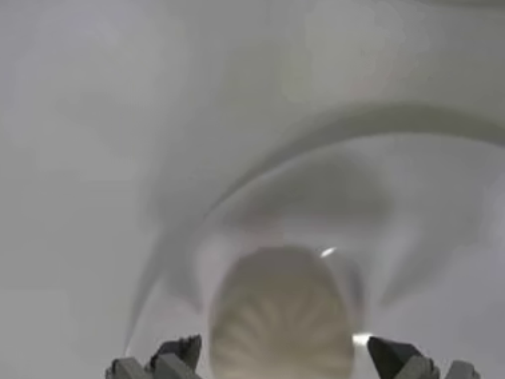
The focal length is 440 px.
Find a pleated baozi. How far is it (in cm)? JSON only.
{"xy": [281, 319], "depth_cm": 21.3}
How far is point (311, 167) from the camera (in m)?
0.232
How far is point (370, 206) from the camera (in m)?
0.240
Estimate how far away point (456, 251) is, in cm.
24.6
